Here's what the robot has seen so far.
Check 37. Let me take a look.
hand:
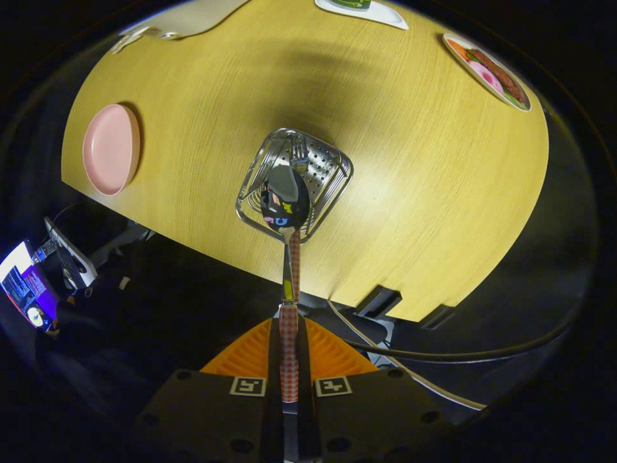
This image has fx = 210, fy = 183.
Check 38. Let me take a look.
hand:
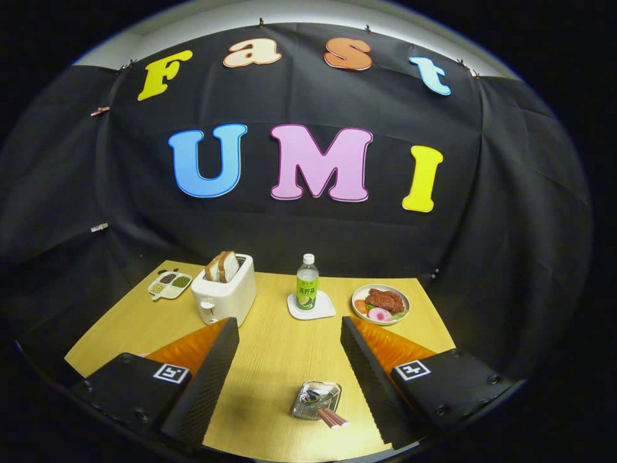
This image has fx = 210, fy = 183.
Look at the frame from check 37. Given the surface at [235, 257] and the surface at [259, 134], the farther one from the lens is the surface at [235, 257].
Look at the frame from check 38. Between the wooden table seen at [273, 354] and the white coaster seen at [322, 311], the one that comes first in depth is the wooden table.
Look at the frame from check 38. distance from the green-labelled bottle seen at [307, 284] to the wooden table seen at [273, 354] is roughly 23.0cm
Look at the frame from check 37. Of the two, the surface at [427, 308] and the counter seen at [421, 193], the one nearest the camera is the counter seen at [421, 193].
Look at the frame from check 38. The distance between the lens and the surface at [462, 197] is 72.7cm.
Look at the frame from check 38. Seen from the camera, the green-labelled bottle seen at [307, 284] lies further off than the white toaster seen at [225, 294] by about 9.7cm.
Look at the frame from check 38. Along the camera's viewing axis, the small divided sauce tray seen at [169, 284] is 64.7cm out.
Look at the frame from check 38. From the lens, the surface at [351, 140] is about 64.7cm away.
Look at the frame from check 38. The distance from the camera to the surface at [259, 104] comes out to 58.6cm.
